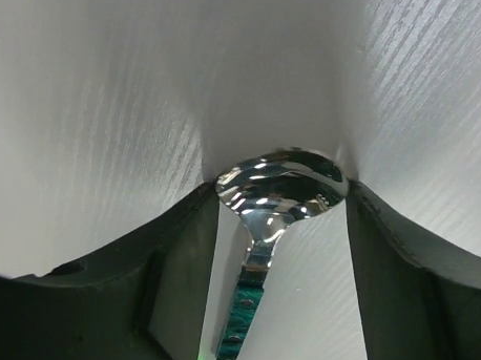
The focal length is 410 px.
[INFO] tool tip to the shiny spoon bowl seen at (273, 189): 1.2cm.
